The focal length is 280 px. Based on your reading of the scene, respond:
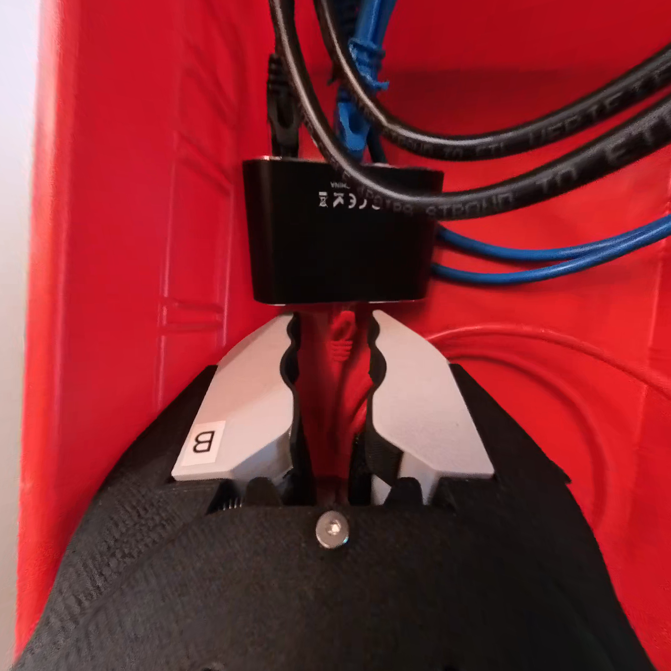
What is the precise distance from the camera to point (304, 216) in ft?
0.33

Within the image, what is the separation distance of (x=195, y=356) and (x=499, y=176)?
0.518 ft

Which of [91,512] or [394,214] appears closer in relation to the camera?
[91,512]

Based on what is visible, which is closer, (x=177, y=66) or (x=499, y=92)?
(x=177, y=66)

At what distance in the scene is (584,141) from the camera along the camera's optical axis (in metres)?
0.13

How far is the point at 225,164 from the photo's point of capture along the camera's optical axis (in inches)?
3.83

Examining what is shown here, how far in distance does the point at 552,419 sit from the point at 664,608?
84mm

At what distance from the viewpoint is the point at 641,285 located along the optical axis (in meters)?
0.13

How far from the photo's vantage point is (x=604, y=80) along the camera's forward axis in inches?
5.22

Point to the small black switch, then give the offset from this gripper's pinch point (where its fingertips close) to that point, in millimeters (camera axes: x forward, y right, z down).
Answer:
(341, 236), offset (-38, 3, -27)

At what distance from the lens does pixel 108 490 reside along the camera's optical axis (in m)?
0.06

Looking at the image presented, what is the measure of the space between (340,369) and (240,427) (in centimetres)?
7.9

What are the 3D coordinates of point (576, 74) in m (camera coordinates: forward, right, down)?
(0.133, 0.114, -0.123)

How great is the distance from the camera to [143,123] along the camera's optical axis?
66 millimetres

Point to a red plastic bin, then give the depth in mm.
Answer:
[145,217], 68 mm

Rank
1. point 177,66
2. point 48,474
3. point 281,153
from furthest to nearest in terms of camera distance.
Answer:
point 281,153, point 177,66, point 48,474

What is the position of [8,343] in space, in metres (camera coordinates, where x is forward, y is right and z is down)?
(0.167, -0.194, 0.005)

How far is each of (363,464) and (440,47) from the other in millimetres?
192

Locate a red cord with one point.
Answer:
(341,348)

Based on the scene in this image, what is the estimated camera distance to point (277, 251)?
103mm
